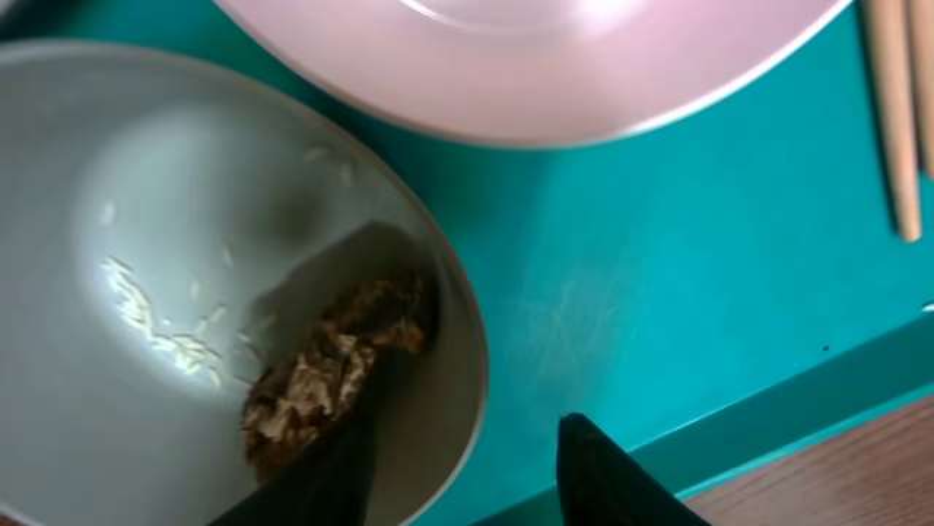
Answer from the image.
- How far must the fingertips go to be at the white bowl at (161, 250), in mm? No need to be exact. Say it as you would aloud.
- ninety-three millimetres
